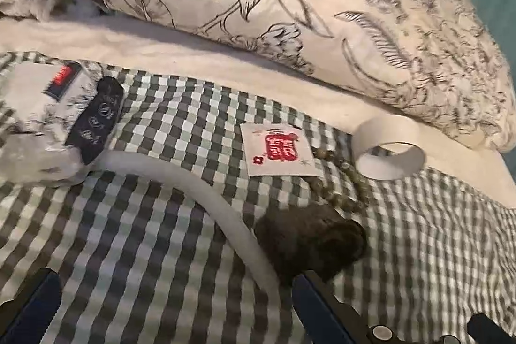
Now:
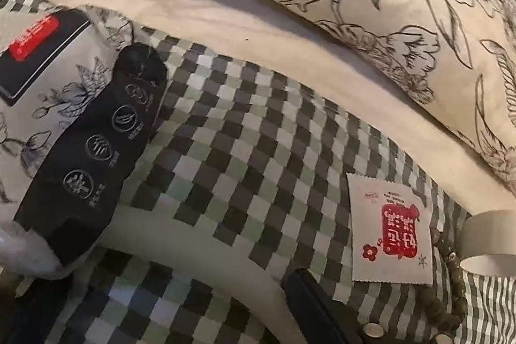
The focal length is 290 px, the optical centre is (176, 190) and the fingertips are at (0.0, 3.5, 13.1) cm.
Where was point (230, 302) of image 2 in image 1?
[172, 190]
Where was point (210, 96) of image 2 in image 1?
[150, 97]
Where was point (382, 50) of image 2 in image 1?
[262, 46]
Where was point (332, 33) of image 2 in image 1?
[229, 44]
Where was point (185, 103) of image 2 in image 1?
[136, 103]
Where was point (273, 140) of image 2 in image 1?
[185, 111]
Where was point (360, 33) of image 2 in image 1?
[244, 39]
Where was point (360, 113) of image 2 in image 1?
[249, 89]
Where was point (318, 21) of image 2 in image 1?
[218, 39]
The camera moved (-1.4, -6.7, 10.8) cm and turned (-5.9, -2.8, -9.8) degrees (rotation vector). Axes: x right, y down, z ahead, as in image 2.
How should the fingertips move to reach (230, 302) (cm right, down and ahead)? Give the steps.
Same point in image 1: (172, 190)
Lens distortion: small
With the camera's turn undone = (172, 190) rotated by (5.9, 2.8, 9.8) degrees = (189, 161)
Parallax in y = 161 - 302 = -141 px
Pixels from centre = 161 - 190 = -29 px
Depth = (focal length * move down - pixels from centre * move ahead) / parallax = (290 * (-6.7) - (-29) * 10.8) / (-141) = (-1943 - (-313.2)) / (-141) = -1629.8 / (-141) = 11.6 cm
Right of the camera ≈ 2.3 cm
Down from the camera ≈ 4.8 cm
Offset = (right, down, depth) - fingertips = (2.3, 4.8, 11.6) - (0.0, 3.5, 13.1) = (2.3, 1.3, -1.5) cm
Between the fingers? maybe
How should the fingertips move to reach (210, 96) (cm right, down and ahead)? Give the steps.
Same point in image 1: (150, 97)
Lens distortion: too large to triangulate
Depth ≈ 15.1 cm
Right of the camera ≈ 1.9 cm
Down from the camera ≈ -5.1 cm
Offset = (right, down, depth) - fingertips = (1.9, -5.1, 15.1) - (0.0, 3.5, 13.1) = (1.9, -8.6, 2.0) cm
Between the fingers? no
